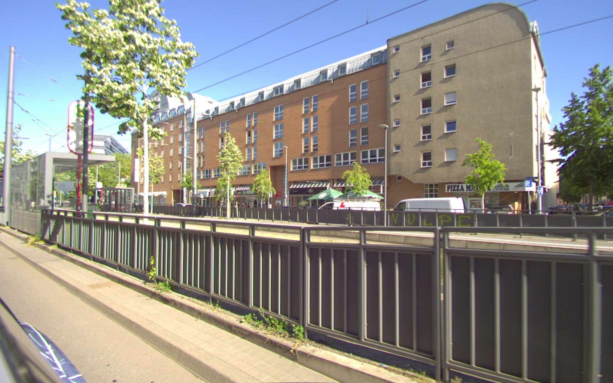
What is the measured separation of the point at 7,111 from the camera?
1754 cm

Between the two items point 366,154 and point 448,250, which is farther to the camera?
point 366,154

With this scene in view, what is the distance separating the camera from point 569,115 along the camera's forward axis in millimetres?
30218

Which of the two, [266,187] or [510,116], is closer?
[510,116]

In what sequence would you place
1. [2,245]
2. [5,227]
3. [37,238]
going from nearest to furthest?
1. [37,238]
2. [2,245]
3. [5,227]

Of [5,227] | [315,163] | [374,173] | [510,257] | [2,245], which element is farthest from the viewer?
[315,163]

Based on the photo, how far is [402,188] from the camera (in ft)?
117

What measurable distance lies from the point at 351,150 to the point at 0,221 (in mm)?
32481

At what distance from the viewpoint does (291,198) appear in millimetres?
47054

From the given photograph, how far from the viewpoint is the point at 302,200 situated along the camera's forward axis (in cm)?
4563

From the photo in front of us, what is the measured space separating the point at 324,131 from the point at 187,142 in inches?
1466

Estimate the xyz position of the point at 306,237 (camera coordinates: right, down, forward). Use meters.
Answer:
(0.20, 1.96, 13.73)

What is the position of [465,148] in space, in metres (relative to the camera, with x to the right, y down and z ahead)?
(15.64, -3.87, 30.31)

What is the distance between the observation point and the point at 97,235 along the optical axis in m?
6.27

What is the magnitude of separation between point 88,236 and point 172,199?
2680 inches

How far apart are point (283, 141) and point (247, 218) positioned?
2777 centimetres

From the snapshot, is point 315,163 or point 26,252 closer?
point 26,252

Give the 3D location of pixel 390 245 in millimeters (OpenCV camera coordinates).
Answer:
(3055, 1856, 10980)

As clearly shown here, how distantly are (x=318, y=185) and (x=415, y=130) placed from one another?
14.3 meters

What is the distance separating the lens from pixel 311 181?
144ft

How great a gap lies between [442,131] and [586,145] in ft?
41.8

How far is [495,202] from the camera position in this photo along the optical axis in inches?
1178

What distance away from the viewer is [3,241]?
11.2 metres
